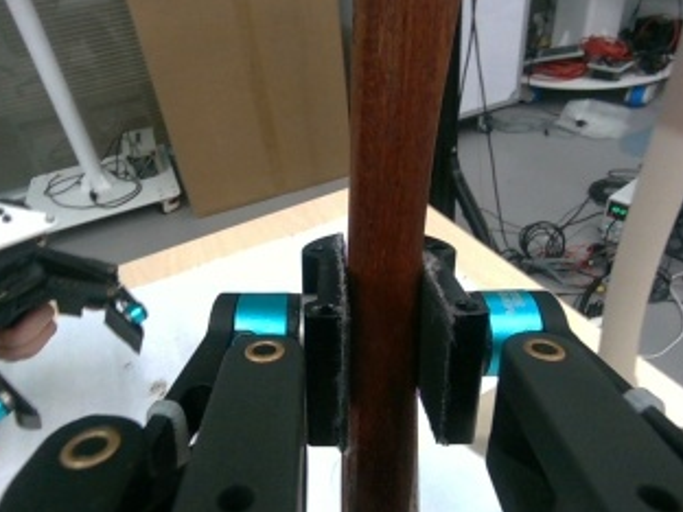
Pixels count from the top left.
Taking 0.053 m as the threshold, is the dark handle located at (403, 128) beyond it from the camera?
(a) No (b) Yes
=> (b)
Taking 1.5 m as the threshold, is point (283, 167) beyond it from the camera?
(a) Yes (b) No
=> (a)
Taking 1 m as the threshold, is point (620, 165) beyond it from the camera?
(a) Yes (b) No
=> (a)
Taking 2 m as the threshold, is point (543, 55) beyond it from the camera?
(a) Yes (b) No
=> (a)
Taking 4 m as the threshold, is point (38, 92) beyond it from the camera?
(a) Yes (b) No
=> (b)
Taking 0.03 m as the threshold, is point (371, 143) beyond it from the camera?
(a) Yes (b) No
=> (a)
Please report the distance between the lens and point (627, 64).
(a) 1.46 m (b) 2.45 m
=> (b)
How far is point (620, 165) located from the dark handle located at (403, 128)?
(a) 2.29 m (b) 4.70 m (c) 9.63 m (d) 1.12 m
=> (a)
